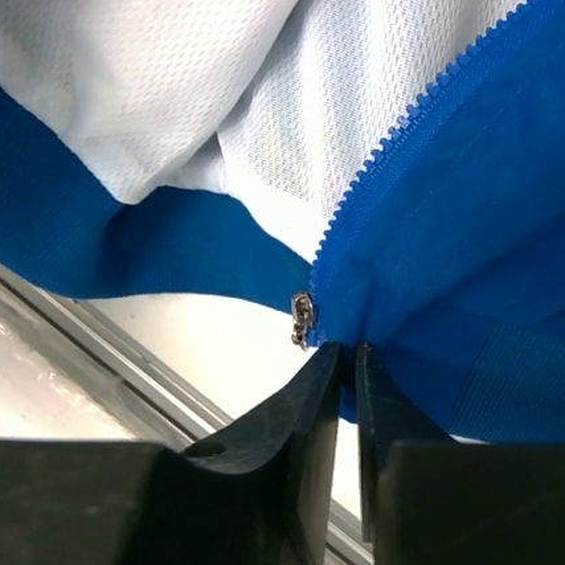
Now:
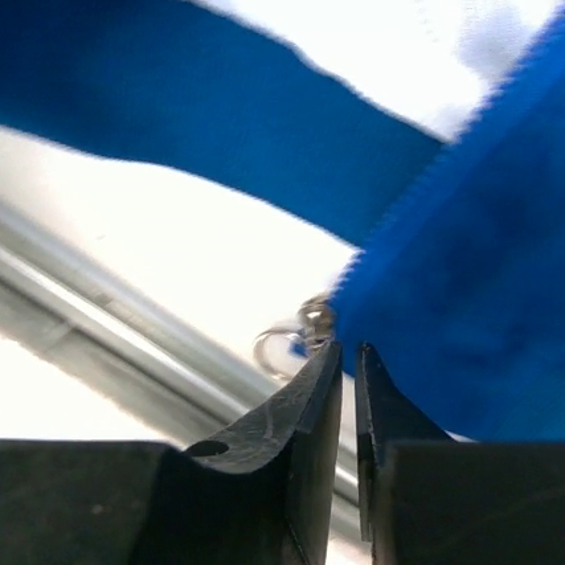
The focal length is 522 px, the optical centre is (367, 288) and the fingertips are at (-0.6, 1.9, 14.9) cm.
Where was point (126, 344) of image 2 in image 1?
[154, 395]
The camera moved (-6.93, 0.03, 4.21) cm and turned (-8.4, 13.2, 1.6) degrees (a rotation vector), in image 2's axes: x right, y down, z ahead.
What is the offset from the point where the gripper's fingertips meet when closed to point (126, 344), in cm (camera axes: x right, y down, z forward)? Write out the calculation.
Same point in image 1: (154, 395)
Lens distortion: small
Without the rotation = (154, 395) rotated by (8.4, -13.2, -1.6) degrees = (5, 334)
Parallax in x = 5 - 126 = -121 px
Pixels from centre = 5 - 367 = -362 px
Depth = (focal length * move right - pixels from centre * move ahead) / parallax = (522 * (-6.93) - (-362) * 4.21) / (-121) = (-3617.46 - (-1524.02)) / (-121) = -2093.44 / (-121) = 17.3 cm
Right of the camera = (x - centre x) * depth / focal length = (126 - 367) * 17.3 / 522 = -8.0 cm
Down from the camera = (y - centre y) * depth / focal length = (344 - 288) * 17.3 / 522 = 1.9 cm
From the fingertips = (right, down, depth) - fingertips = (-8.0, 1.9, 17.3) - (-0.6, 1.9, 14.9) = (-7.4, 0.0, 2.4) cm
Between the fingers? no
